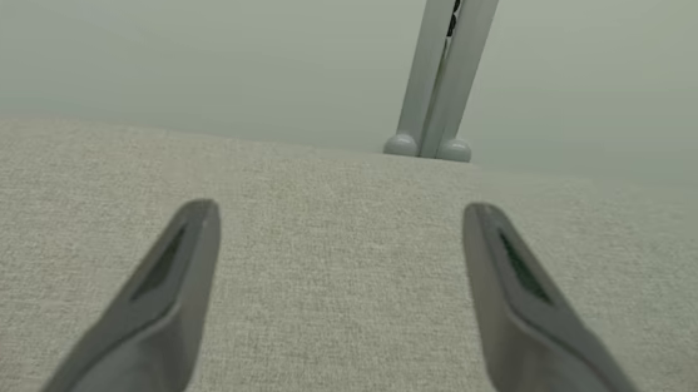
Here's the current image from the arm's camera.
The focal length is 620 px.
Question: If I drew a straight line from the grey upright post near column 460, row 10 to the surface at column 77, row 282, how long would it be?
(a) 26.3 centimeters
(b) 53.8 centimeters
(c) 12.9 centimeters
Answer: (b)

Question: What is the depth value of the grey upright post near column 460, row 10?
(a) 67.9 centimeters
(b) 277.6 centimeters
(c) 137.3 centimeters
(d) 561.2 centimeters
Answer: (a)

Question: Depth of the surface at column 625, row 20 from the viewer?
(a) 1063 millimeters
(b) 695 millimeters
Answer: (b)

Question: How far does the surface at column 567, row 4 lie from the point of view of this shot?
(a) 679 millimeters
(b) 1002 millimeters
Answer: (a)

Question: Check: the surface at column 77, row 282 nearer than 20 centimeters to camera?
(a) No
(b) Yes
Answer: (a)

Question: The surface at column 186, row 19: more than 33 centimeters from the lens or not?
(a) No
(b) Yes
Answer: (b)

